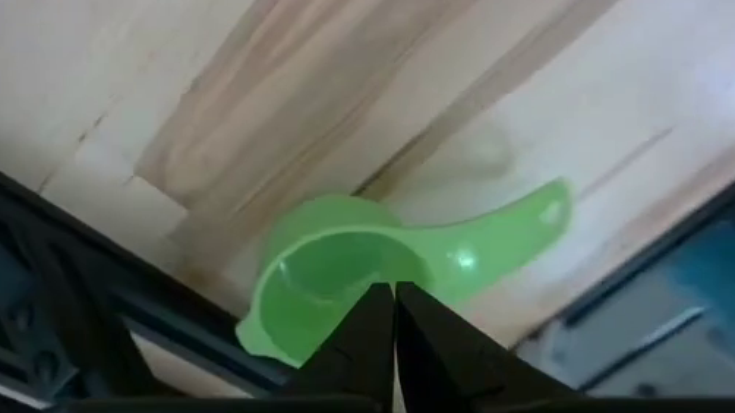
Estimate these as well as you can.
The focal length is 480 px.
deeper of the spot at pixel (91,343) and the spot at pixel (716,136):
The spot at pixel (716,136).
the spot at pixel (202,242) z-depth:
8.0 in.
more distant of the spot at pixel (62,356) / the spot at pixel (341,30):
The spot at pixel (341,30).
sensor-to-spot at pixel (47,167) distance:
6.8 in.
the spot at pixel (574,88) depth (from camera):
8.1 in.
